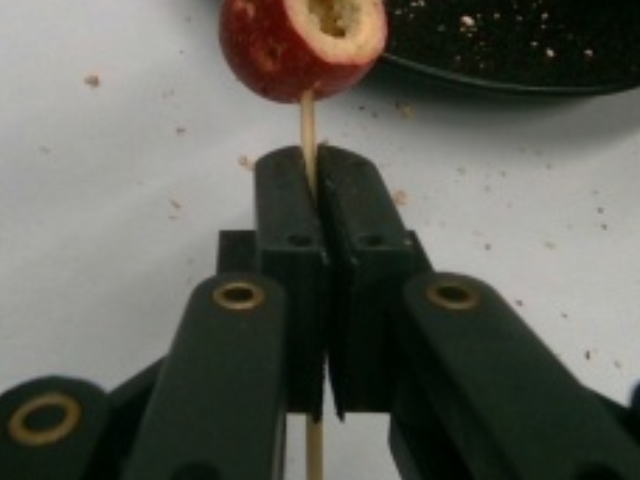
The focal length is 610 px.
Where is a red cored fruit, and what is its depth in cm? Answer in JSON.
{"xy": [301, 23], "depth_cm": 8.6}
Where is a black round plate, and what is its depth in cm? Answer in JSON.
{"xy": [554, 4], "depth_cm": 22.7}
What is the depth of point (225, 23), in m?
0.09
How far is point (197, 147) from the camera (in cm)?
17.4
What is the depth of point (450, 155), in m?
0.18
